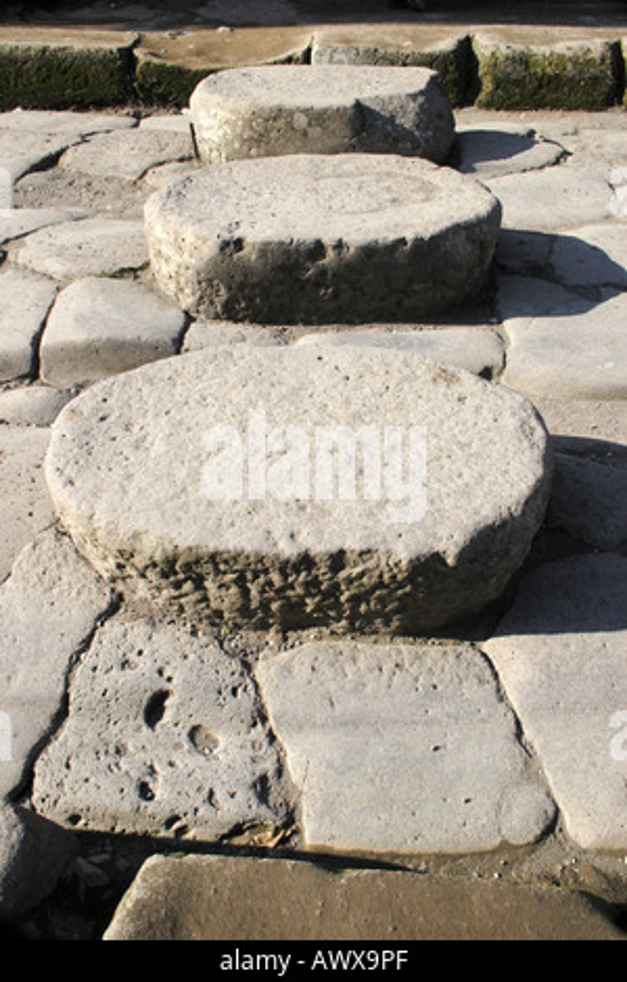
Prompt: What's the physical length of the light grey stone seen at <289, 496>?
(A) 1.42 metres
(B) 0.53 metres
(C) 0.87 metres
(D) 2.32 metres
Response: (C) 0.87 metres

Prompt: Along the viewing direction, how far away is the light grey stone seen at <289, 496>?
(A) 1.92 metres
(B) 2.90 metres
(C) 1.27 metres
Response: (B) 2.90 metres

